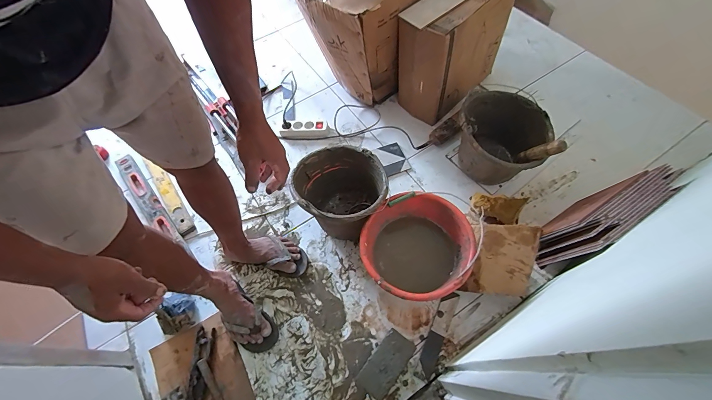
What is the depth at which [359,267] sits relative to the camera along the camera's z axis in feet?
3.183

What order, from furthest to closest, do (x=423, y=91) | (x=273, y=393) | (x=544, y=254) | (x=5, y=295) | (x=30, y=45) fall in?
(x=423, y=91) > (x=544, y=254) > (x=273, y=393) > (x=5, y=295) > (x=30, y=45)

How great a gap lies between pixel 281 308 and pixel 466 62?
1026mm

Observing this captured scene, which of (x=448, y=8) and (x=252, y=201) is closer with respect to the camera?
(x=448, y=8)

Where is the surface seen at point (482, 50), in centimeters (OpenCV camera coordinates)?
(45.6, -53.7, 112.0)

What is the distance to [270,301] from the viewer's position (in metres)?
0.935

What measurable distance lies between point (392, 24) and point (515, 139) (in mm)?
550

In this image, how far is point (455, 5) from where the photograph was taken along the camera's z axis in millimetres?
947

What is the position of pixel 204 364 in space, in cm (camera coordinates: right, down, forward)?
(-40.9, 44.3, 83.9)

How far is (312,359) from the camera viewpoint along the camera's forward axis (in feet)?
2.805

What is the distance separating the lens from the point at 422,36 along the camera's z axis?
93.9cm

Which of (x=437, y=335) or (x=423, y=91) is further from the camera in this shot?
(x=423, y=91)

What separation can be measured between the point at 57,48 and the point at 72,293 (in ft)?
0.996

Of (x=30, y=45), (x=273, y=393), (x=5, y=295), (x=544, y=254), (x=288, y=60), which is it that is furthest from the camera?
(x=288, y=60)

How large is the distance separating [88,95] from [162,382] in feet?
2.541

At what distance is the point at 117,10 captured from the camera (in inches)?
16.88

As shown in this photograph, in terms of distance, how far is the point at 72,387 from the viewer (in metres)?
0.663

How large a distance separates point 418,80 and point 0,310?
3.939 feet

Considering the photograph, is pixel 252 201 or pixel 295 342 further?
pixel 252 201

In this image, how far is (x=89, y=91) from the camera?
0.437 metres

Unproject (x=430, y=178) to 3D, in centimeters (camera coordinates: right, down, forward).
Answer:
(26.2, -7.7, 110.0)

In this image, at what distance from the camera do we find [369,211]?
807mm

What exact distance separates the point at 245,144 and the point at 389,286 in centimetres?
45.6
